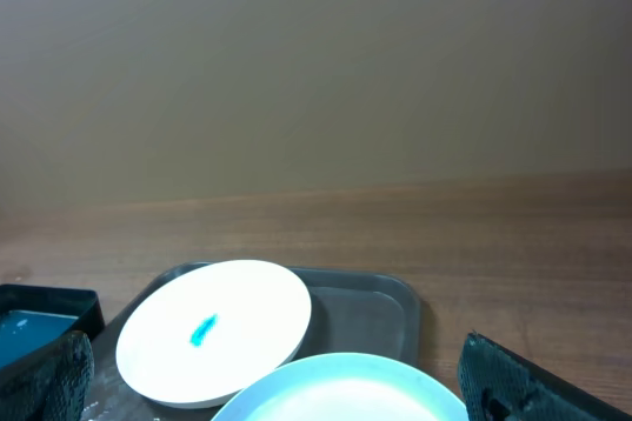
### How much reach is still needed along the approach axis to get level with the tray at [374, 308]?
The tray at [374, 308]: 21.9 cm.

### Lateral shift needed to align the end effector with the tray at [374, 308]?
It comes to 9.3 cm right.

